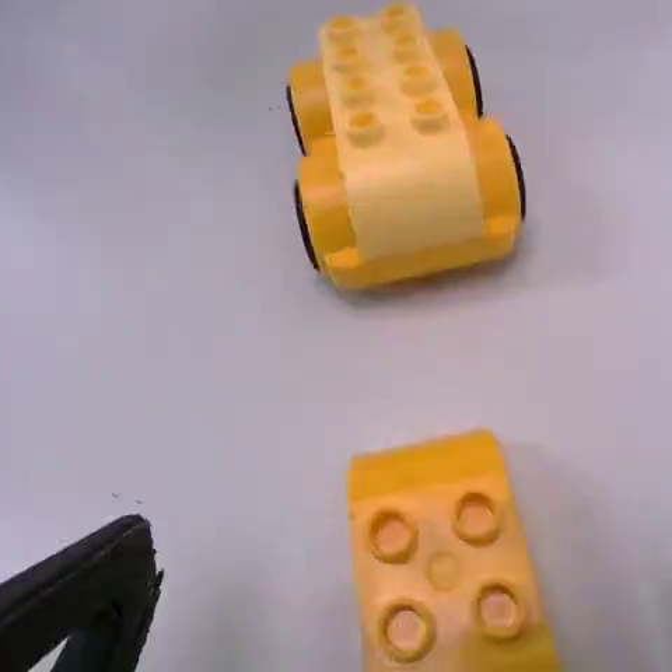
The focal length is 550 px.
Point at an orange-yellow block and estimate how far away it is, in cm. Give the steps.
Pixel: (450, 601)
Endpoints: (354, 569), (526, 549)
Apparent span = √((526 - 354)² + (569 - 549)²) = 173 px
Actual span ≈ 3.1 cm
Depth = focal length × actual span / apparent span = 550 × 3.1 / 173 = 9.9 cm
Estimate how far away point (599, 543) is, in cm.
11.7
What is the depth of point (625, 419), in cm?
13.1
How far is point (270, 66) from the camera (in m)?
0.234
